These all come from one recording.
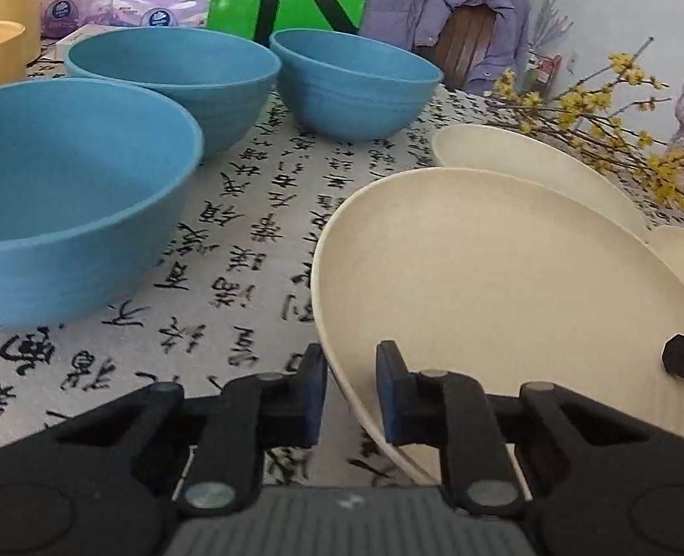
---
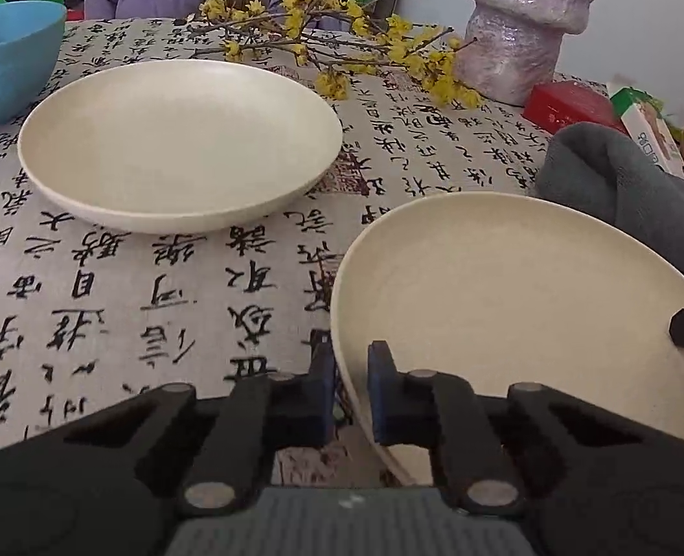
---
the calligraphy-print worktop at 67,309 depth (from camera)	184 mm
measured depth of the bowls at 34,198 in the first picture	219 mm
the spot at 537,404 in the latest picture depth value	86 mm
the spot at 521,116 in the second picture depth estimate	432 mm
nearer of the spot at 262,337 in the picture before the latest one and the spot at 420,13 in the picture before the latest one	the spot at 262,337 in the picture before the latest one
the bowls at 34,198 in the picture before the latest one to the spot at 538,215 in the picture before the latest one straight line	274 mm
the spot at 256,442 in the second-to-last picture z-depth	77 mm
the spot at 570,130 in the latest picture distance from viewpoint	316 mm
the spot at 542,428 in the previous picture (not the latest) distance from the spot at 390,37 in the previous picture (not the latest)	1116 mm
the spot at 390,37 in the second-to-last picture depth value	1026 mm
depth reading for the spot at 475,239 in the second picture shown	228 mm
